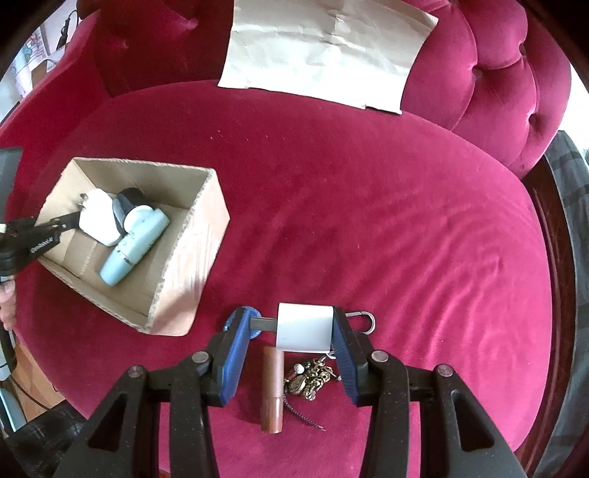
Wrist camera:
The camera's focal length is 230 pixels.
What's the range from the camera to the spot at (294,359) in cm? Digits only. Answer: 16.8
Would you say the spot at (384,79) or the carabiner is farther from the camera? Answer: spot at (384,79)
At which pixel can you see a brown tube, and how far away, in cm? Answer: (272,390), 15.0cm
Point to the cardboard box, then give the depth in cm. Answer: (206,257), 17.6cm
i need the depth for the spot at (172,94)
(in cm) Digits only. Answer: 27.5
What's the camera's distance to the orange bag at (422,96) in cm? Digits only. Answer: can't see any orange bag
